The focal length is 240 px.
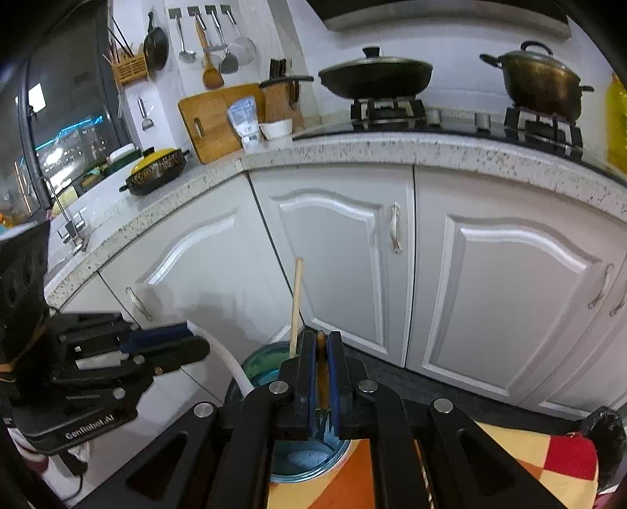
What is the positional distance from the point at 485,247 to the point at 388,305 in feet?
1.036

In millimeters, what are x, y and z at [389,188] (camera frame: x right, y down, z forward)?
(133, -162, 402)

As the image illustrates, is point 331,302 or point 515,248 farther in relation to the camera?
point 331,302

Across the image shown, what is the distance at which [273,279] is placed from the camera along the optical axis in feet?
2.673

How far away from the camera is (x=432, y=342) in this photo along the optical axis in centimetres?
59.4

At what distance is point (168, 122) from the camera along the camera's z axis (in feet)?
2.502

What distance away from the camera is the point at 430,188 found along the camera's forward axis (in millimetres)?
353

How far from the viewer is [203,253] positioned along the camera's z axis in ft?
1.899

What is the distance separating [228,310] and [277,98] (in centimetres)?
79.2

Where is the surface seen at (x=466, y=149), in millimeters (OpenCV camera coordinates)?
(210, -180, 254)

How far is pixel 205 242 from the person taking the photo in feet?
1.886

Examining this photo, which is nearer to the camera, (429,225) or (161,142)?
(429,225)

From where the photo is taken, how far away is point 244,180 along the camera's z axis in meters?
0.609

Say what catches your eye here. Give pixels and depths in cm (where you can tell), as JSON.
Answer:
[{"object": "gold-handled fork", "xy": [322, 376]}, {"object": "spoon", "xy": [231, 364]}, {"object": "cup", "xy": [254, 368], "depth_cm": 21.3}]

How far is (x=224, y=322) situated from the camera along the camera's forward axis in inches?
27.13

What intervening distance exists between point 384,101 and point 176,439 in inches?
27.83

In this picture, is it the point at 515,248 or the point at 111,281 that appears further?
the point at 111,281

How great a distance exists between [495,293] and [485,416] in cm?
48.4
